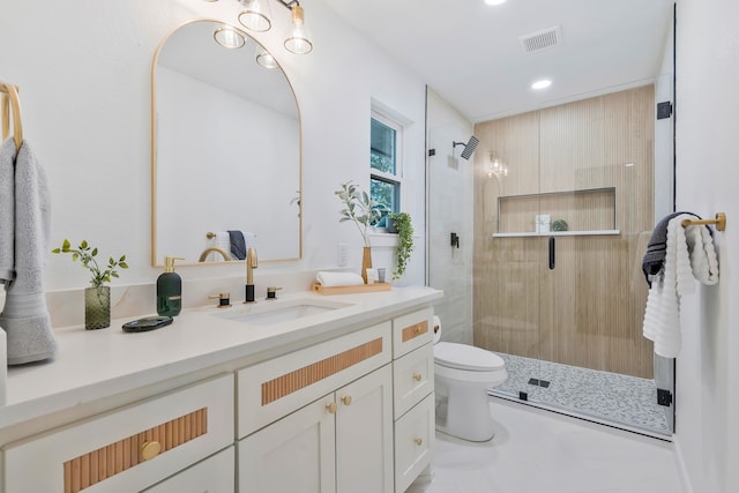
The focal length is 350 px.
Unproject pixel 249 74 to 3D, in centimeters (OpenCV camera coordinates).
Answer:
(-52, -76, 153)

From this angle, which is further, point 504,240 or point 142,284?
point 504,240

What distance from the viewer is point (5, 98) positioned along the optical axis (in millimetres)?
670

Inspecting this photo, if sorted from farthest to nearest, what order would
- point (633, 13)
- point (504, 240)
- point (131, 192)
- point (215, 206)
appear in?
1. point (504, 240)
2. point (633, 13)
3. point (215, 206)
4. point (131, 192)

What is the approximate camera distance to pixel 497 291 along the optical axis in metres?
3.37

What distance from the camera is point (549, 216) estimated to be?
124 inches

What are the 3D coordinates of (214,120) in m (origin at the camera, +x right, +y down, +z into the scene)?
(-0.63, -0.51, 1.40)

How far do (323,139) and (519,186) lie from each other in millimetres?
2190

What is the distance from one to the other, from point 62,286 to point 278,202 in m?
0.85

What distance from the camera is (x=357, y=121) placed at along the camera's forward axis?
6.95ft

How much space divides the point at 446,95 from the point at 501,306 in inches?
79.2

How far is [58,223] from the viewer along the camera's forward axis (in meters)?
1.00

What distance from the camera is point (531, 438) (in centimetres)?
206

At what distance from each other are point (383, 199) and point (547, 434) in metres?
1.81

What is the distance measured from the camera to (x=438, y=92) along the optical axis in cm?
299

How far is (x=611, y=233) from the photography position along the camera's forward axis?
2861mm

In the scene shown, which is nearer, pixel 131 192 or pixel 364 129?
pixel 131 192

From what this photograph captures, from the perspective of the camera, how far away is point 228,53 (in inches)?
56.9

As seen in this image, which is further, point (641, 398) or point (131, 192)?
point (641, 398)

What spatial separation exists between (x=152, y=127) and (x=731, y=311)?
6.17ft

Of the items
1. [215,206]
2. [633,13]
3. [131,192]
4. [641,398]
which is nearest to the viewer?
[131,192]

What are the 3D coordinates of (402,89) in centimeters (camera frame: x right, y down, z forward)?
(24, -115, 254)

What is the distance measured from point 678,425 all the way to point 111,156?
2895mm
